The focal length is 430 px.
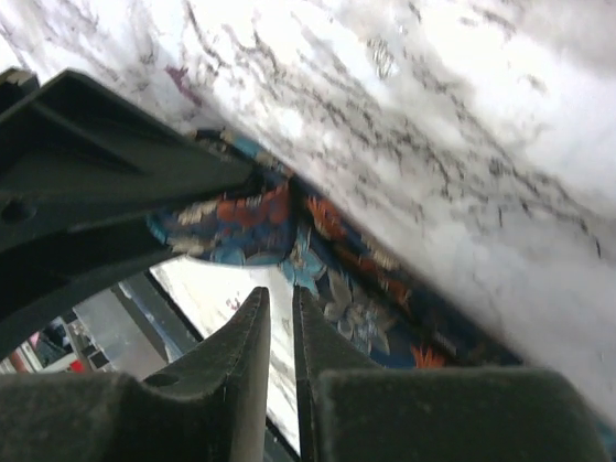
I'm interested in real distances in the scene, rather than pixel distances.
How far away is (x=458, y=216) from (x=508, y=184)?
18mm

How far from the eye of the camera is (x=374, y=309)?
151 millimetres

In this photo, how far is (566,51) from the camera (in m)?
0.089

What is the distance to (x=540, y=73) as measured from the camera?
0.308 ft

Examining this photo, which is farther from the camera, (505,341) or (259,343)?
(505,341)

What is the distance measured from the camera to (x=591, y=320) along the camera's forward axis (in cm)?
11.0

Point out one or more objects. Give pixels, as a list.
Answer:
- tie (385, 286)

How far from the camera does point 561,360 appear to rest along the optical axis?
121mm

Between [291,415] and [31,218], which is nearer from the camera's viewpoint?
[31,218]

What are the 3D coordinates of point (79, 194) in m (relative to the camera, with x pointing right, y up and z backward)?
(-0.074, 0.012, -0.138)

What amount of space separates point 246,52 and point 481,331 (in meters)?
0.125

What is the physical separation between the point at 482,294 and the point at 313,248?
6.2 centimetres

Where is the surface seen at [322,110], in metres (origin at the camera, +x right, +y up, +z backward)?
(0.005, 0.040, -0.143)

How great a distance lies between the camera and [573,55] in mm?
88

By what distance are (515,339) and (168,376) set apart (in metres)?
0.102

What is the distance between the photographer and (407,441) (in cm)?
3.1

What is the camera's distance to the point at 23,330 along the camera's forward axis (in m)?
0.158

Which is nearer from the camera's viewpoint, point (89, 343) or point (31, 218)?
point (31, 218)
